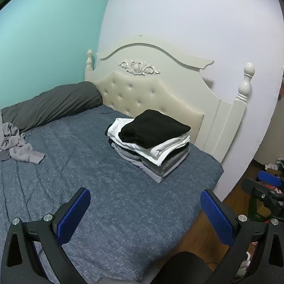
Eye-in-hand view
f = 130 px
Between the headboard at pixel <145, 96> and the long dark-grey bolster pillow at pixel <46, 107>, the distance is 74 cm.
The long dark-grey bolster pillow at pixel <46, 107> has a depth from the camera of 81 cm.
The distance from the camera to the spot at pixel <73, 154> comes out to 64 cm.
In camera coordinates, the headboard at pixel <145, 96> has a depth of 87 cm.
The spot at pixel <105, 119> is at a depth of 98 cm.
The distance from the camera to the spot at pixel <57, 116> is 89 cm.
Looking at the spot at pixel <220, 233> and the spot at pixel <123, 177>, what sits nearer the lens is the spot at pixel <220, 233>.
